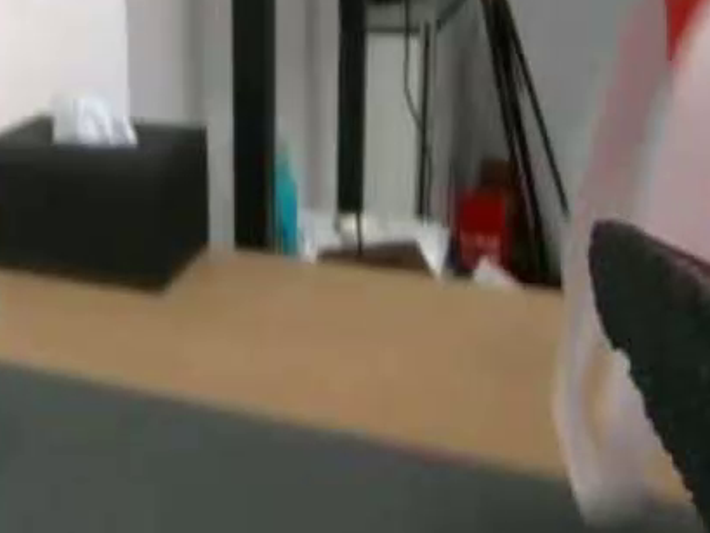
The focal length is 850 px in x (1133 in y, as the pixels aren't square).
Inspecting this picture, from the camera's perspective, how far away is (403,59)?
6.314ft

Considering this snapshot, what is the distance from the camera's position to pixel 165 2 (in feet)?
3.063

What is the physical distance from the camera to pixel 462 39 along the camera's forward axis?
8.457 feet

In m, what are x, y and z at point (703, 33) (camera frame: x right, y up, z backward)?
(0.078, 0.041, -0.214)

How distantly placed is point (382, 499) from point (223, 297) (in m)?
0.284

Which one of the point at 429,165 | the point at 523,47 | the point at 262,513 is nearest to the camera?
the point at 262,513

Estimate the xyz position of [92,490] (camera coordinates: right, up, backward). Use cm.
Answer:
(-16.2, -10.4, -50.6)

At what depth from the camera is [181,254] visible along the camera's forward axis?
0.799 m

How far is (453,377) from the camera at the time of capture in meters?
0.650

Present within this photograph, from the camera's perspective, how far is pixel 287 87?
53.21 inches

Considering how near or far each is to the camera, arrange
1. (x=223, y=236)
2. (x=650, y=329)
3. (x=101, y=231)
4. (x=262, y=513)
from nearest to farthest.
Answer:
(x=650, y=329)
(x=262, y=513)
(x=101, y=231)
(x=223, y=236)

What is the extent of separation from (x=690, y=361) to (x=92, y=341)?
0.616 m

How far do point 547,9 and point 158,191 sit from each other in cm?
241.2

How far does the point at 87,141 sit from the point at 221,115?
0.341 m

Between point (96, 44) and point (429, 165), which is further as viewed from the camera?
point (429, 165)

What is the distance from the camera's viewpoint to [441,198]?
7.814 feet

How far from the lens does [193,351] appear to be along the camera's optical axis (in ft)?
2.196

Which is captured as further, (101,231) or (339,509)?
(101,231)

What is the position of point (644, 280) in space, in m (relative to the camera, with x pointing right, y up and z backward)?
(0.038, -0.001, -0.124)

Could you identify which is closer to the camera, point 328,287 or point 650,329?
point 650,329

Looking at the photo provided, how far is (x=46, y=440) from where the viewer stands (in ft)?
1.802

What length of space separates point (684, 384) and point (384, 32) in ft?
5.982

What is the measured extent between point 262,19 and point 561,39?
2169 millimetres
